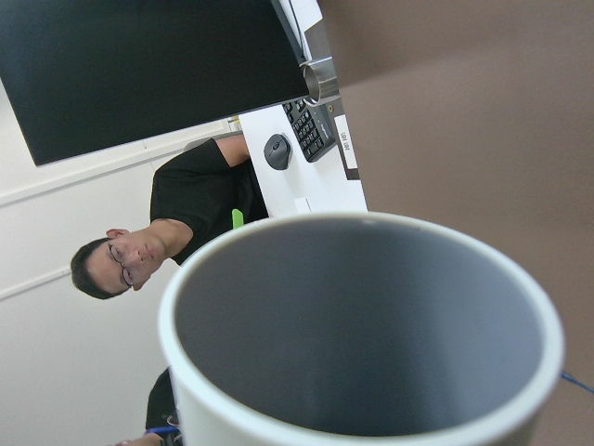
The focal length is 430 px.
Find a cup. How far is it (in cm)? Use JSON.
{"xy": [345, 329], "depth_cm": 14.0}
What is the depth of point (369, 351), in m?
0.141
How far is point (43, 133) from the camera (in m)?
0.414
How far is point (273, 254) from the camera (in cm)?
12.7
